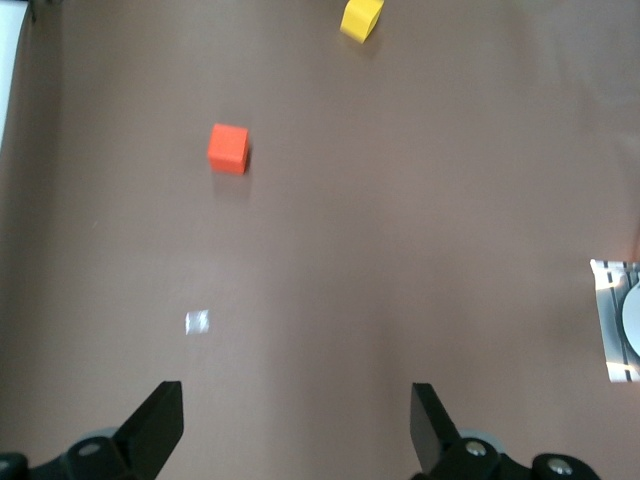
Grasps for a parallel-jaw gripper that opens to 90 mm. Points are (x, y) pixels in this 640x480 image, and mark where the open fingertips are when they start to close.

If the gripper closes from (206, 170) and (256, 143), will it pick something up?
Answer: Yes

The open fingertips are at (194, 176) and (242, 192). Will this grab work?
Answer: No

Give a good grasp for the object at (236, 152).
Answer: [[205, 149], [254, 157]]

